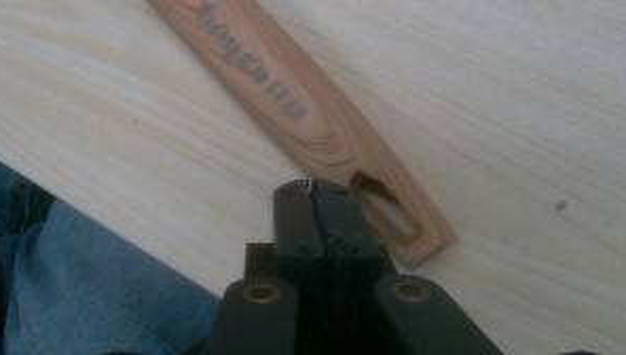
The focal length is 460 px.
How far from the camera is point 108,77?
164 mm

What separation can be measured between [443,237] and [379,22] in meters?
0.068

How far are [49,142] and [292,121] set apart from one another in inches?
3.91

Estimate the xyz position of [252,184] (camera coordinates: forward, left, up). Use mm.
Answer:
(157, 21, -3)

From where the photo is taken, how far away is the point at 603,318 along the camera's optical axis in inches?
5.55

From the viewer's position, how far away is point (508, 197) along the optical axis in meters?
0.143

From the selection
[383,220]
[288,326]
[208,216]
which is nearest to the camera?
[288,326]

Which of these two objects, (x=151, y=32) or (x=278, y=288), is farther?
(x=151, y=32)

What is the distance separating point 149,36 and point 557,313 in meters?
0.161

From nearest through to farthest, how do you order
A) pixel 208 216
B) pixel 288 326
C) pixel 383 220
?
1. pixel 288 326
2. pixel 383 220
3. pixel 208 216

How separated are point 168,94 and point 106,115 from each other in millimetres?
26

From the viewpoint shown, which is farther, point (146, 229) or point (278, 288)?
point (146, 229)

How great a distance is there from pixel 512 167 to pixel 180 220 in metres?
0.109

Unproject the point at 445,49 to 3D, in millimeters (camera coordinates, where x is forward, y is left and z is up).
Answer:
(141, -39, 38)

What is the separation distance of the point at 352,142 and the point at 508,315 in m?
0.071

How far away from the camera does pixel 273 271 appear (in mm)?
85

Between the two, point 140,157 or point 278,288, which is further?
point 140,157

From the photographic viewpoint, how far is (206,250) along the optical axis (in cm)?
16.1

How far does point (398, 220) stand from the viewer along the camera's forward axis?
140 mm

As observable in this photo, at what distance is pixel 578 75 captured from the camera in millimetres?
138

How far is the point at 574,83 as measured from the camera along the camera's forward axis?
138mm

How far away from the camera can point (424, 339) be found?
62mm

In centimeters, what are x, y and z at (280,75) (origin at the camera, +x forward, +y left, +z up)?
(14.5, 1.1, 3.2)
